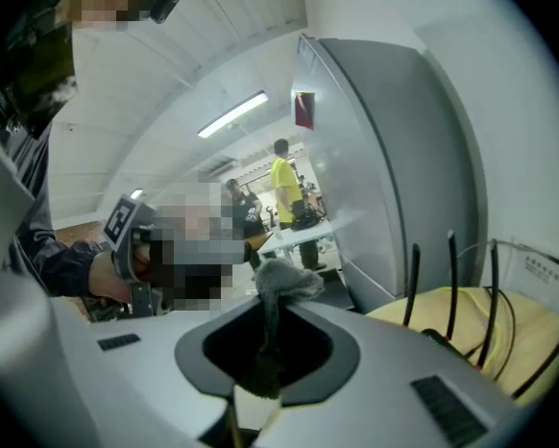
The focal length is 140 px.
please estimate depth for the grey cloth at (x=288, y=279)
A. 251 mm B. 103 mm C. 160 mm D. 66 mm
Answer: B.
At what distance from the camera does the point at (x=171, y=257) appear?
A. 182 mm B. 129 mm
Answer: B.
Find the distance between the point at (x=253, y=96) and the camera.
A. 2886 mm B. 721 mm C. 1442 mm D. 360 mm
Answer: C.
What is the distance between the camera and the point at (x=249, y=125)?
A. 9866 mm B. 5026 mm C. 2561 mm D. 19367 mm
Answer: C.
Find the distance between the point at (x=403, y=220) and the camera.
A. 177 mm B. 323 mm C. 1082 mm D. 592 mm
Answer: B.
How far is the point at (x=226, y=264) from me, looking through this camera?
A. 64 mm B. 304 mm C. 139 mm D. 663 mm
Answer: C.
